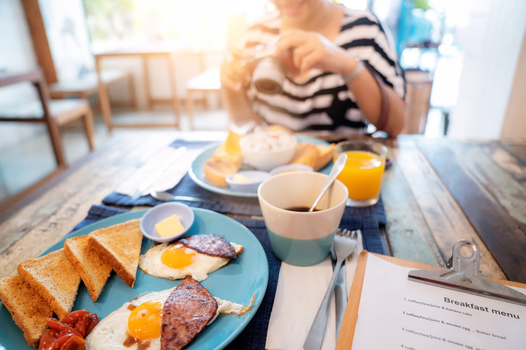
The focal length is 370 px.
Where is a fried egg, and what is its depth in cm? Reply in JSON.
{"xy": [181, 261], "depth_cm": 40.0}
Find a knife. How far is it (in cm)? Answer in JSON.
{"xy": [339, 294], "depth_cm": 37.1}
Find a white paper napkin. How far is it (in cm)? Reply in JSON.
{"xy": [166, 176], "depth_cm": 61.2}
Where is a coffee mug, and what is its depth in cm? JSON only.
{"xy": [301, 225], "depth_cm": 37.6}
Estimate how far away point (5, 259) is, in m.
0.442
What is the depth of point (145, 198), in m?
0.549
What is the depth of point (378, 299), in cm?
36.1
